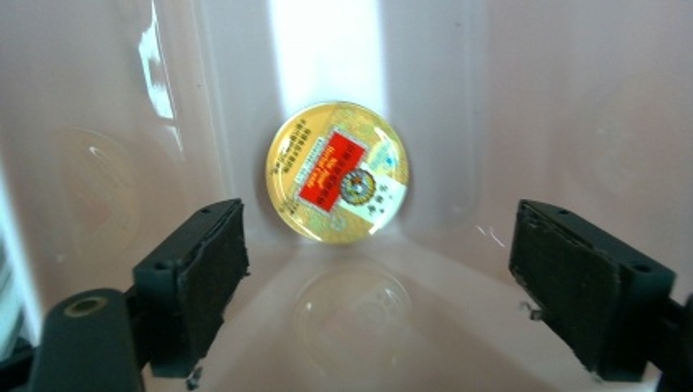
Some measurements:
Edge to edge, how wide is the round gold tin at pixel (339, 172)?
about 2.7 inches
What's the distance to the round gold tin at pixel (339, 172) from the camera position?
about 6.8 inches
